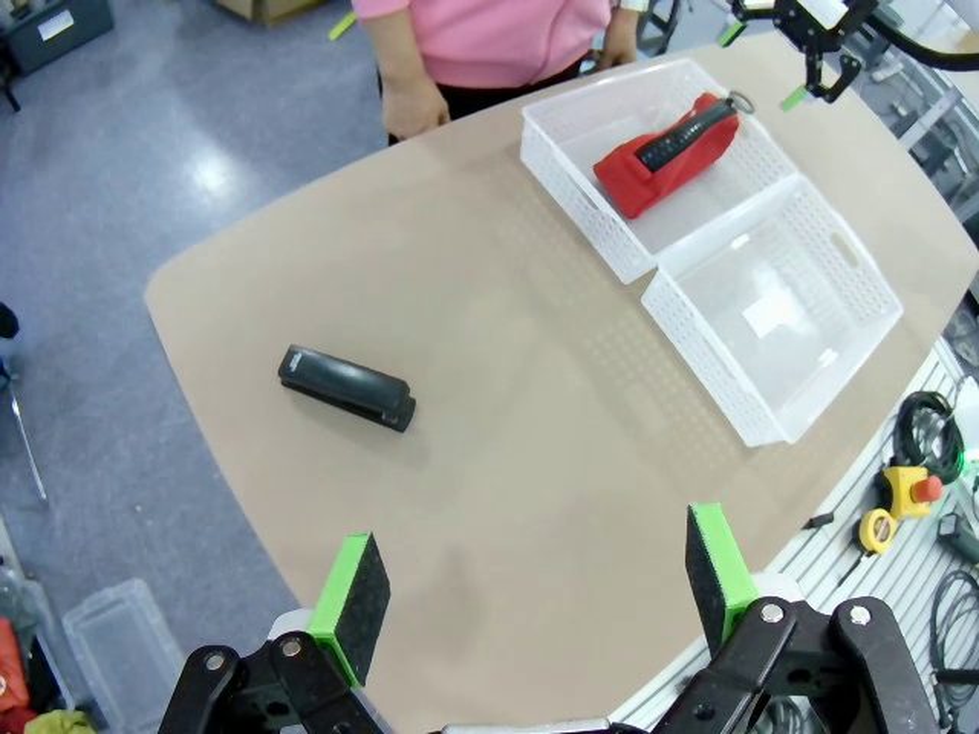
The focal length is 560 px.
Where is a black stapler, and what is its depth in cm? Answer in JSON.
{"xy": [369, 393], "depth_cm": 43.2}
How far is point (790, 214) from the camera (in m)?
0.623
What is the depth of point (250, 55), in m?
1.748
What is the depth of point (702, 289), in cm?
58.2
